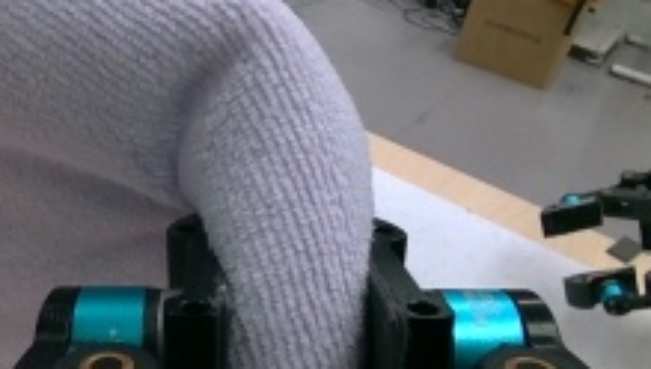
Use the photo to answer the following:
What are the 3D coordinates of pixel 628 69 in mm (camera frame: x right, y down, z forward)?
(1392, -525, 3339)

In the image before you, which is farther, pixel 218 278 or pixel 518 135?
pixel 518 135

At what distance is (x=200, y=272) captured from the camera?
81mm

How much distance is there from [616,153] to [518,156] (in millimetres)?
452

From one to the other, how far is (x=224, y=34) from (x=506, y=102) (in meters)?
2.718

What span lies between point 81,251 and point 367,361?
2.01 inches

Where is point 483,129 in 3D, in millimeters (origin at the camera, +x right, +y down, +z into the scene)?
(539, -188, 2418)

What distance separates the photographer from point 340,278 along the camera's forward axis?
8.5 cm

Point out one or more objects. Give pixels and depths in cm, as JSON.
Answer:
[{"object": "bunched white towel", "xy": [75, 147], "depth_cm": 8.9}]

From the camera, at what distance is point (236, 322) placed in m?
0.081

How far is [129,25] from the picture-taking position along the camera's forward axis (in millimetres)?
84

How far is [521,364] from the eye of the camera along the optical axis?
77 millimetres

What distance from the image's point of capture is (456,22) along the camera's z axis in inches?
138.17

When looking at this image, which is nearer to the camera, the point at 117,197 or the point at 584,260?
the point at 117,197

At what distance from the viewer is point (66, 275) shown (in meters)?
0.106

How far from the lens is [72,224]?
100mm

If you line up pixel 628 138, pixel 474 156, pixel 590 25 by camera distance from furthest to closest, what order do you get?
pixel 590 25
pixel 628 138
pixel 474 156

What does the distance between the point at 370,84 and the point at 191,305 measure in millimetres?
2507
